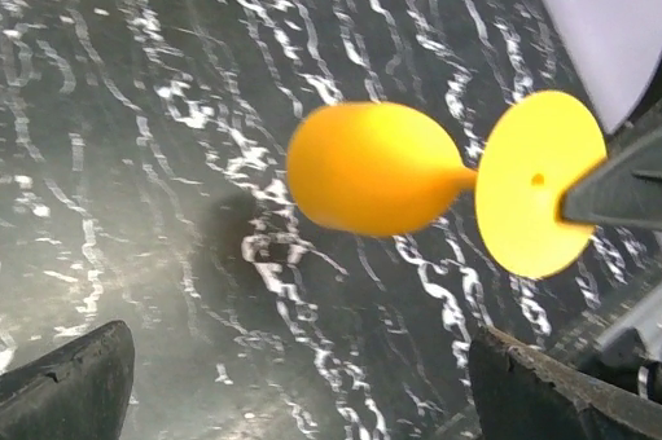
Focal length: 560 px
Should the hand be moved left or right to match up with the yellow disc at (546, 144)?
Right
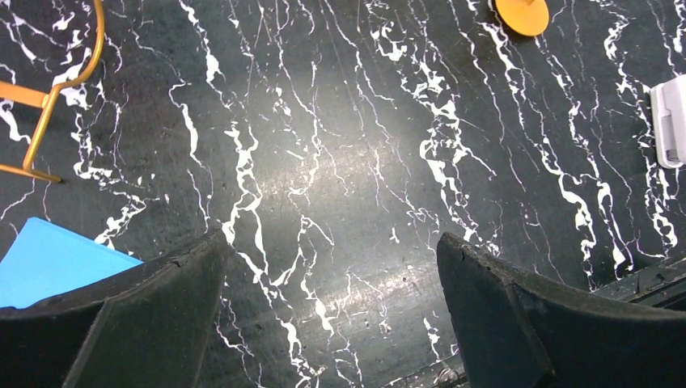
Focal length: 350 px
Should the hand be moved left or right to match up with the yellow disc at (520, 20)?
Right
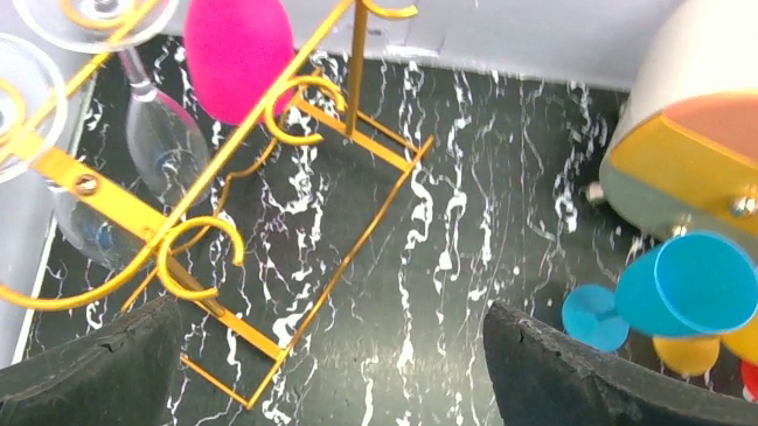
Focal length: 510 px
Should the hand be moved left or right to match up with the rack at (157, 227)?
Left
